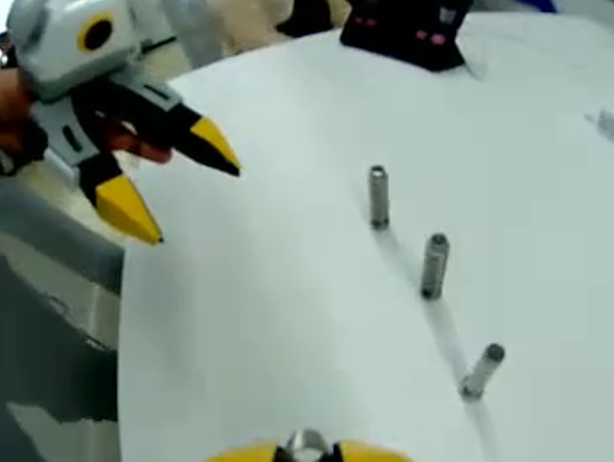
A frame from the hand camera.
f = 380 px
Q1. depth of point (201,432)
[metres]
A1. 0.215

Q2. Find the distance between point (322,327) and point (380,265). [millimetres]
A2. 68

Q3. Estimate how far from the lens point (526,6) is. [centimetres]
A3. 207.3

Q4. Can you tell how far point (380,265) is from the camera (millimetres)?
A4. 283

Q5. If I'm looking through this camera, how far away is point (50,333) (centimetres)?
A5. 27.3

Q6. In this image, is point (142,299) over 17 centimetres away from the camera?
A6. yes

